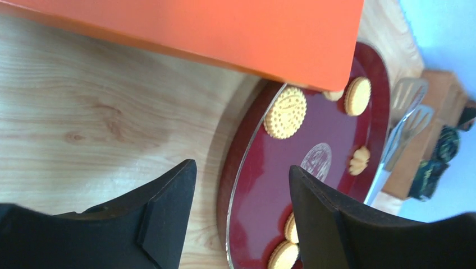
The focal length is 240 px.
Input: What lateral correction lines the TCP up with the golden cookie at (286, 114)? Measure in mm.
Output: 38 mm to the right
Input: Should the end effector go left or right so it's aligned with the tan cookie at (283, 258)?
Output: Right
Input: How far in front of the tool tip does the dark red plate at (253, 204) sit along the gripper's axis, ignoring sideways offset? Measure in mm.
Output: 20 mm
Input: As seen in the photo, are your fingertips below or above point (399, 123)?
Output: Below
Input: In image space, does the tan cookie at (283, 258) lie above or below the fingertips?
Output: Below
